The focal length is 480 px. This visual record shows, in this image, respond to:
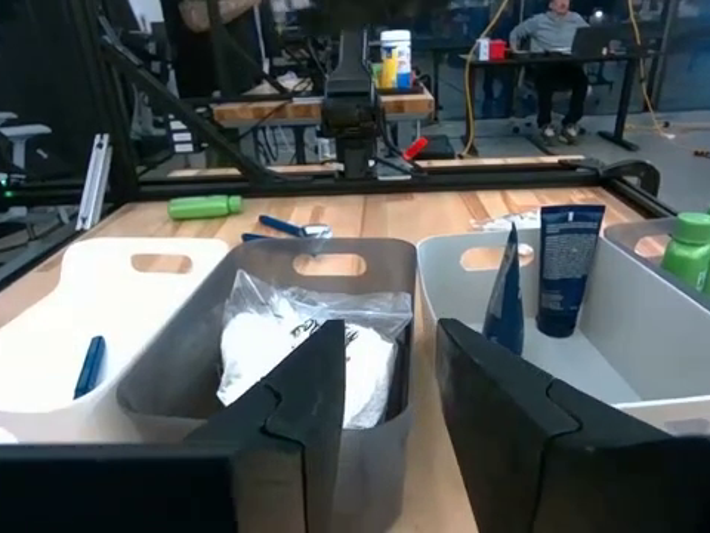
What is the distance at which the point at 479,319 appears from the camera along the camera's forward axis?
0.40 metres

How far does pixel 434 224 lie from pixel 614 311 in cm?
30.1

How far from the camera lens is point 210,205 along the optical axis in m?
0.67

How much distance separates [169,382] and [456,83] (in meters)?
4.32

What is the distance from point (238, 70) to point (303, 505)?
1.92m

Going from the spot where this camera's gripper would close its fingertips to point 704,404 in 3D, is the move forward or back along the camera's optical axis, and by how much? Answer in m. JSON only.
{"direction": "forward", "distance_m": 0.087}

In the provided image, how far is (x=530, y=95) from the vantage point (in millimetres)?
4213

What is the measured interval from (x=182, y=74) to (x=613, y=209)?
1.71 m

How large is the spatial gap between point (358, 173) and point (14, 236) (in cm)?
300.4

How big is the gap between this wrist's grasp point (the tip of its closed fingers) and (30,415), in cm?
19.7

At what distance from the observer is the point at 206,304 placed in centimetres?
31.9

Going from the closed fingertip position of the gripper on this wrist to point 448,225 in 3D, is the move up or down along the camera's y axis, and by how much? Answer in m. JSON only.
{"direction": "up", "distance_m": 0.069}

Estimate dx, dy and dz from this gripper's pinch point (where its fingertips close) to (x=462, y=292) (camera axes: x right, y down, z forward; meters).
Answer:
(0.075, 0.002, 0.275)

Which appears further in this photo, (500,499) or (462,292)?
(462,292)

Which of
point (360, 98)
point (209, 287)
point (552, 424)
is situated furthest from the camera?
point (360, 98)

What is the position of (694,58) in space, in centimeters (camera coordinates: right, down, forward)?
(307.8, -188.4, 432.6)

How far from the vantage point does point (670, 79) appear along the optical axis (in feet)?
14.61

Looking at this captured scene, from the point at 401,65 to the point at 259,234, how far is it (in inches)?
53.04

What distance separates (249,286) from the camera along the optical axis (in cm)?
35.7

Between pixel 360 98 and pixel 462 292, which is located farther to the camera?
pixel 360 98

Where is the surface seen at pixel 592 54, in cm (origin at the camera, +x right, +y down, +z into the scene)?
(173.9, -155.5, 350.2)

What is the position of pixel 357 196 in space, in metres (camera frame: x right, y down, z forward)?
(0.003, -0.106, 0.730)

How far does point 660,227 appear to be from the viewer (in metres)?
0.37

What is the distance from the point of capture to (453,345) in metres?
0.09

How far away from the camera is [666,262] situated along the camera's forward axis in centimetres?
33.1

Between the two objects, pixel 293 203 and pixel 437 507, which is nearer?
pixel 437 507

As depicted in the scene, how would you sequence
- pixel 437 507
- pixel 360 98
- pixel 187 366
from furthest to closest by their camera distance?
pixel 360 98 → pixel 187 366 → pixel 437 507
